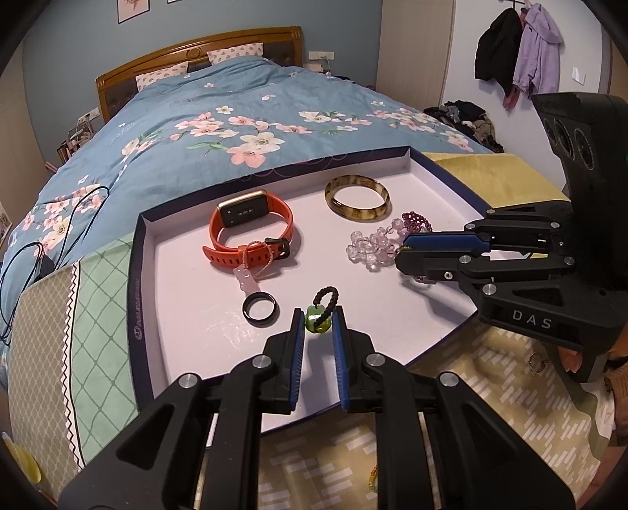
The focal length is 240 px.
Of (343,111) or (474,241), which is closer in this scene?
(474,241)

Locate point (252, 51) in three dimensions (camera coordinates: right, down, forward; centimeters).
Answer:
(-48.6, -152.9, 131.6)

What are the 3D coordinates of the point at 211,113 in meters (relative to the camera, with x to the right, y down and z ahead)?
(-0.325, -0.430, 0.609)

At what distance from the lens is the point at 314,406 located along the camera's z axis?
0.111 m

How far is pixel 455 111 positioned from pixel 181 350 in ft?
5.916

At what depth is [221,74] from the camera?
122.3 centimetres

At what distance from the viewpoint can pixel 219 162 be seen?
0.380 metres

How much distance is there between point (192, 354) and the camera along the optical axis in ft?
0.413

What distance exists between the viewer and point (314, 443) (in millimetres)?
98

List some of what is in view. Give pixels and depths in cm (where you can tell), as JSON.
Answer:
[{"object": "black ring", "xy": [260, 310]}, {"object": "orange watch", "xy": [251, 232], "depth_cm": 19.4}, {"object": "brown bangle", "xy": [357, 196]}, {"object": "white tray", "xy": [136, 275], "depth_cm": 13.4}, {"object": "small ring", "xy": [536, 361]}, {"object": "purple beads", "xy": [416, 220], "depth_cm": 19.3}]

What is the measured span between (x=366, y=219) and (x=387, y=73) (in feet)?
8.337

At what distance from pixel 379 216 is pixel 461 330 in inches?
4.70

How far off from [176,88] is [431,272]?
72.06 inches

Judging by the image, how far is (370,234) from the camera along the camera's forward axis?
0.196 meters

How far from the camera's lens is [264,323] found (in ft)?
0.466

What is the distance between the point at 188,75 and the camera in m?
1.199

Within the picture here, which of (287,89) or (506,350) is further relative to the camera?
(287,89)

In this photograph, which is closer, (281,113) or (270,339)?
(270,339)
